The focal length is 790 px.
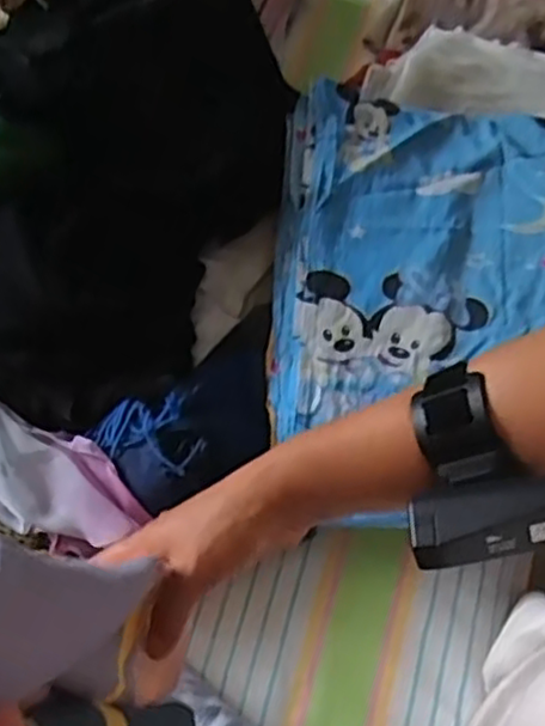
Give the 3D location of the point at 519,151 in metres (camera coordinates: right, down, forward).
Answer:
(0.251, -0.213, 0.888)

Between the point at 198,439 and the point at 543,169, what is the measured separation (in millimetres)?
469

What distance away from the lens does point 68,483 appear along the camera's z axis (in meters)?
0.668

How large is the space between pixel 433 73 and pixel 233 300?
366mm

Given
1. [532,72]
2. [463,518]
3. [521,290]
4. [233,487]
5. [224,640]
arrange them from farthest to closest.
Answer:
[532,72]
[521,290]
[224,640]
[233,487]
[463,518]

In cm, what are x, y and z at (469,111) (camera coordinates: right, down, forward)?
(21.8, -27.8, 96.9)

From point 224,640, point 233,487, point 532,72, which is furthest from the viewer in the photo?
point 532,72

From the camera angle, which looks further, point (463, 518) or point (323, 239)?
point (323, 239)

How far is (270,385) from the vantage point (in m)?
0.748

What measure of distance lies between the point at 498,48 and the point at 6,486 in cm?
76.2

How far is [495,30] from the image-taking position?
3.565ft

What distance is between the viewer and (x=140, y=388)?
70.2 cm

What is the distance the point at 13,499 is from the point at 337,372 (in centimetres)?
31.4

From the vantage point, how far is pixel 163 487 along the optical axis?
668 mm

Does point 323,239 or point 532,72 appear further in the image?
point 532,72

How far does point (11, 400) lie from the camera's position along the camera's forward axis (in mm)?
700

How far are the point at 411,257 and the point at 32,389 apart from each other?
0.385m

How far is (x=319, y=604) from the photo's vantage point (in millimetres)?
693

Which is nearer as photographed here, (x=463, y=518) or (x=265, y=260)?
(x=463, y=518)

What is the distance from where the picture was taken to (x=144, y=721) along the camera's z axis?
456 mm

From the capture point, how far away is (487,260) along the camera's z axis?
2.695 feet

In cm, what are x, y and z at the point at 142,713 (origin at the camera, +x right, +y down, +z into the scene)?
(-8.0, 21.8, 46.0)

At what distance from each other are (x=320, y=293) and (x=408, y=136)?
21.2cm
